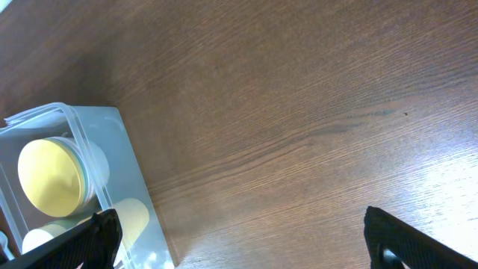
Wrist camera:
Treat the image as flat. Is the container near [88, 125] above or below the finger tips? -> above
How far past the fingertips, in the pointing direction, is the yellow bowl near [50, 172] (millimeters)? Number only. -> 226
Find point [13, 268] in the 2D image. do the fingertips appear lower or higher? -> higher
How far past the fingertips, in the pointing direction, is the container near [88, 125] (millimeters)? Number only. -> 215
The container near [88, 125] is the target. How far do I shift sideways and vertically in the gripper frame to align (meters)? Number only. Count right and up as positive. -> (-0.194, -0.049)
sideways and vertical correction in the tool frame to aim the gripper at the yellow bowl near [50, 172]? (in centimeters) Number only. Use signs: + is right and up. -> (-27.9, -13.0)
